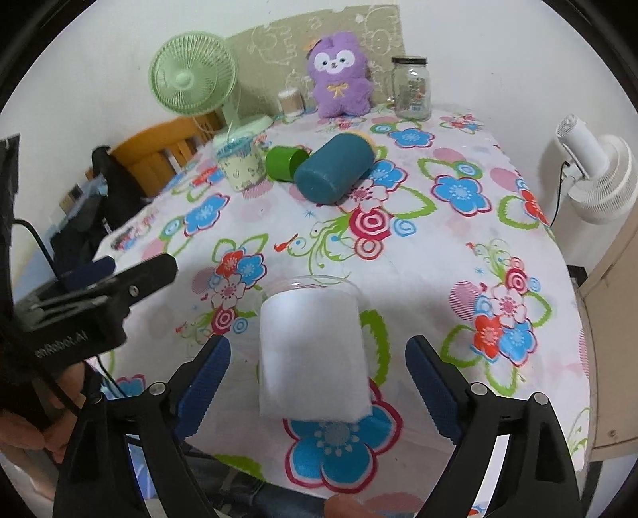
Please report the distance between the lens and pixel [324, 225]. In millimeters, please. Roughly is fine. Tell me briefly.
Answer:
269 millimeters or so.
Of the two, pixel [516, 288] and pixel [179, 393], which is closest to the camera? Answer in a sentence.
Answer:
It looks like pixel [179, 393] is nearer.
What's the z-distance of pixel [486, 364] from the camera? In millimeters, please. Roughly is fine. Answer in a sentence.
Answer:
Its depth is about 146 millimeters.
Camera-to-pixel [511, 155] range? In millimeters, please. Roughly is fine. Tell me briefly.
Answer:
491 millimeters or so.
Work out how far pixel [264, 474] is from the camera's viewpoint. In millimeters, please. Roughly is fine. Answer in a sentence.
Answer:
It's about 134 millimeters away.
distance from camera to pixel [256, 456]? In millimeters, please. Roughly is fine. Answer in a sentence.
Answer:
That's 144 millimeters.
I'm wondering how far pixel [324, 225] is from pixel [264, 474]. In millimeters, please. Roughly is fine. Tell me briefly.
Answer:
Roughly 248 millimeters.
